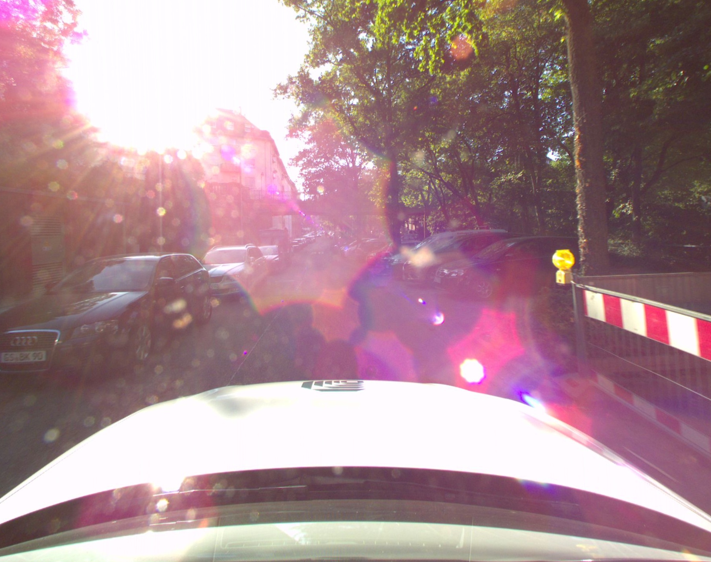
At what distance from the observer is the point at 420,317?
7750 millimetres

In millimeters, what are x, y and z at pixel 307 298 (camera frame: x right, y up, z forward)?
(-1307, -445, 10128)

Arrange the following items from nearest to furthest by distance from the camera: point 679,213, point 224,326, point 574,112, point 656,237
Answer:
point 574,112 < point 224,326 < point 679,213 < point 656,237

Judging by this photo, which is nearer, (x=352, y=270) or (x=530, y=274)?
(x=530, y=274)

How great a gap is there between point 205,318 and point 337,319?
2574mm

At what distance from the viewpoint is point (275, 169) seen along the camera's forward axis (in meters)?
67.9

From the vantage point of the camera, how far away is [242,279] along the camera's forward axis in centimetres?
1012

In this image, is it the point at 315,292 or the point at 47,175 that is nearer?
the point at 315,292

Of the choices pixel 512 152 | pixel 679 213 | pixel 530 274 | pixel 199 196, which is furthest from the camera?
pixel 199 196

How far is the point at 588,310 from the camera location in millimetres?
3549

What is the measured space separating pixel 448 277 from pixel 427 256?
91.3 inches

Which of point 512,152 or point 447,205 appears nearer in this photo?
point 512,152

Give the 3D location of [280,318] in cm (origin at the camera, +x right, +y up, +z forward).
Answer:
(-152, -73, 763)

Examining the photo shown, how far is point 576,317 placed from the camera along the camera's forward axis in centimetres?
370

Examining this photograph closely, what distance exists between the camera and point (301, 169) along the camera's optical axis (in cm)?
2607

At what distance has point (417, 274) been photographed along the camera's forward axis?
462 inches

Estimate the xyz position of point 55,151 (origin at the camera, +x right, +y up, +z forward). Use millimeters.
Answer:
(-19212, 8117, 22131)

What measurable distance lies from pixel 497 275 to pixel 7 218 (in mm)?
12221

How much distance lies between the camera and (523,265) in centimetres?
945

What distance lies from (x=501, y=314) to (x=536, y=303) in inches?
19.2

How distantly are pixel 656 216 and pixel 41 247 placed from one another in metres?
20.6

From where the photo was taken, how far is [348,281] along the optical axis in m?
14.2

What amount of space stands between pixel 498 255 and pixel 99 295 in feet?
27.2
